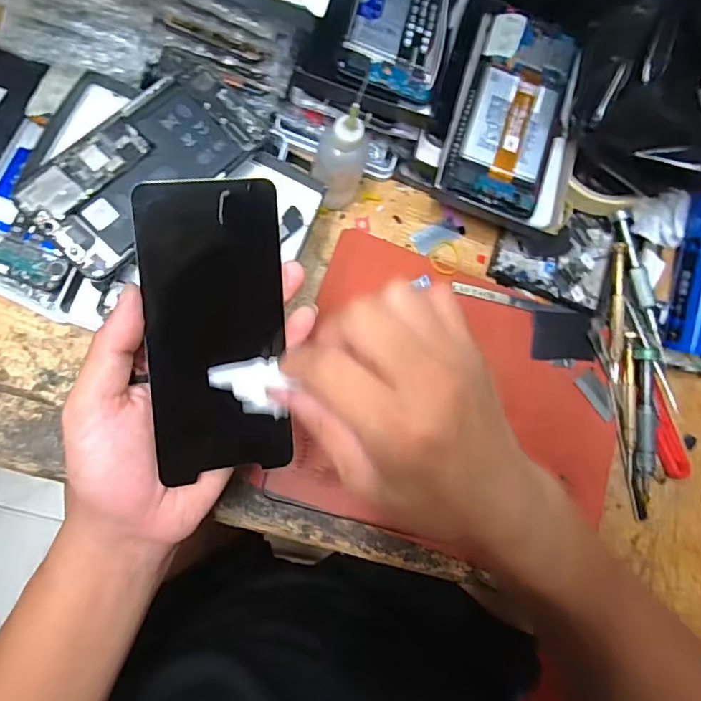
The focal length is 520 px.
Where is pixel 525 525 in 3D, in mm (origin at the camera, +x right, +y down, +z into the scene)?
(81, 81, 255)

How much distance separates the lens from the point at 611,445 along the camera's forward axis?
41.8 cm

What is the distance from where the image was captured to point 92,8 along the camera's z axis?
0.31 m

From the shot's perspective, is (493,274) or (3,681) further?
(493,274)

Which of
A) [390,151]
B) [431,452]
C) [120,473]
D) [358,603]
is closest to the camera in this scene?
[431,452]

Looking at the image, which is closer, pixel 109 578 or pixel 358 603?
pixel 109 578

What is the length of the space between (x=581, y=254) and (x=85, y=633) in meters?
0.43

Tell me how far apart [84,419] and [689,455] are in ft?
1.43

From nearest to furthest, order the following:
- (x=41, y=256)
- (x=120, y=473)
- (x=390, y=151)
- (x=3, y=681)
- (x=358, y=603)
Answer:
(x=120, y=473) < (x=3, y=681) < (x=41, y=256) < (x=390, y=151) < (x=358, y=603)

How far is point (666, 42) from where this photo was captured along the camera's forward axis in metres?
0.33

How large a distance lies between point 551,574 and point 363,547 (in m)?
0.15

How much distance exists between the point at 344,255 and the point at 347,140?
92mm

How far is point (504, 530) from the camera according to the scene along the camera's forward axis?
25.0cm

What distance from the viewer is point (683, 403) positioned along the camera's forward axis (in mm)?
454

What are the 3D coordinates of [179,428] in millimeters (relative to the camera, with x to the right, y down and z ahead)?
(-88, 40, 267)

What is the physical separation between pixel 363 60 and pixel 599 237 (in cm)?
24.3

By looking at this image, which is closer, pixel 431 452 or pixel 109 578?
pixel 431 452

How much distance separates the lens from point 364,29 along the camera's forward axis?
1.174ft

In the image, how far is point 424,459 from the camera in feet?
0.71

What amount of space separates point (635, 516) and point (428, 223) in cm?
27.2

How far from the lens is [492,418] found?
0.25 m

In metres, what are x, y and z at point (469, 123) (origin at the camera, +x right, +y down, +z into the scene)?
(0.087, -0.168, 0.385)

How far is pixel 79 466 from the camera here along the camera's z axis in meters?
0.24
